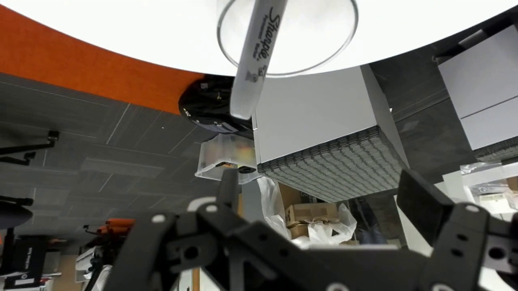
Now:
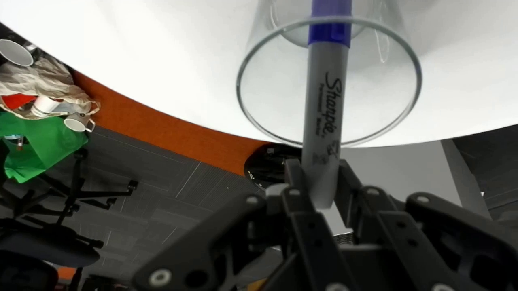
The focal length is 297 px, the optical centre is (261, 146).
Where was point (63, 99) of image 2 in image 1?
out of view
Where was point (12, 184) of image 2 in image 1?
out of view
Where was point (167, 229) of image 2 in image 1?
[102, 177]
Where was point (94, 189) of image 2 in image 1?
[5, 145]
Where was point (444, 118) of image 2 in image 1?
[368, 46]
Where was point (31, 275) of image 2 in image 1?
out of view
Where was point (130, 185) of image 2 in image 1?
[50, 136]
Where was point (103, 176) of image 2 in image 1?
[13, 129]
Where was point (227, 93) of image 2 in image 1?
[182, 30]
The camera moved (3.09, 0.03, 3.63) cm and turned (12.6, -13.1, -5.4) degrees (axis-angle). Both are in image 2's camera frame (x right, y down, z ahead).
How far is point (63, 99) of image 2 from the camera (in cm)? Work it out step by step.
Same point in image 1: out of view, so can't triangulate
Estimated depth ≈ 134.8 cm
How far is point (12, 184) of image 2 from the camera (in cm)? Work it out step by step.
Same point in image 1: out of view, so can't triangulate
Estimated depth ≈ 226.8 cm
